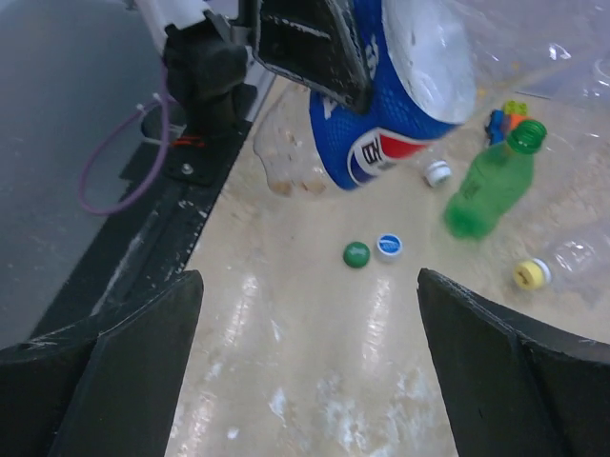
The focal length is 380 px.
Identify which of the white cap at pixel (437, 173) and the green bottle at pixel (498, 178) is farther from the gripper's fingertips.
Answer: The white cap
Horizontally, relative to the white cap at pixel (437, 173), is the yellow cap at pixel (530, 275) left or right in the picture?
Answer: Right
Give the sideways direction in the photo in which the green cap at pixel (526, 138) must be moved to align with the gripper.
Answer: Left
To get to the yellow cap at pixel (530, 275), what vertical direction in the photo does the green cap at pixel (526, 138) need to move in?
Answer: Down
